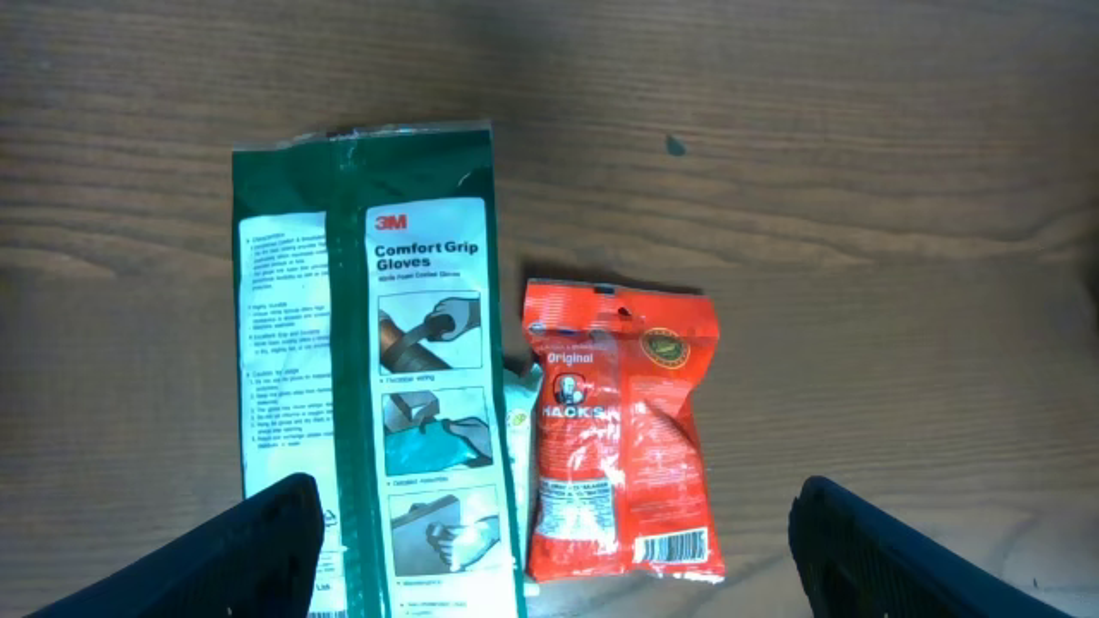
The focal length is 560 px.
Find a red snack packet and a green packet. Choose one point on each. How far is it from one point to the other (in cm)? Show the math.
Red snack packet: at (624, 342), depth ~ 30.1 cm
Green packet: at (364, 205), depth ~ 28.2 cm
Difference in the image plane ~ 15.1 cm
Depth difference = 30.1 - 28.2 = 1.9 cm
Distance = sqrt(difference in the image plane**2 + depth difference**2) = sqrt(15.1**2 + 1.9**2) = 15.2 cm
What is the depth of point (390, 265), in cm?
27.5
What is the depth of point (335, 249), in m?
0.28
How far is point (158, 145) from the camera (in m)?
0.29
